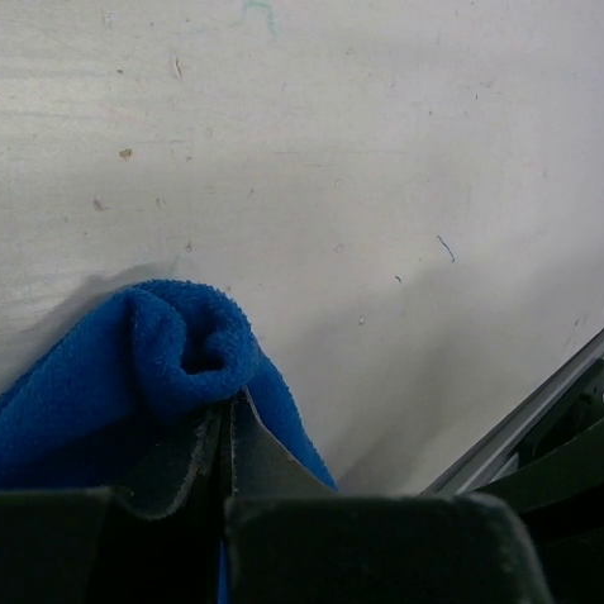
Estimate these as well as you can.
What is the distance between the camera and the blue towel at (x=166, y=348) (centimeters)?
Around 12.4 centimetres
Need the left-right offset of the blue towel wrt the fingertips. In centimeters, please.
1.4 centimetres to the left
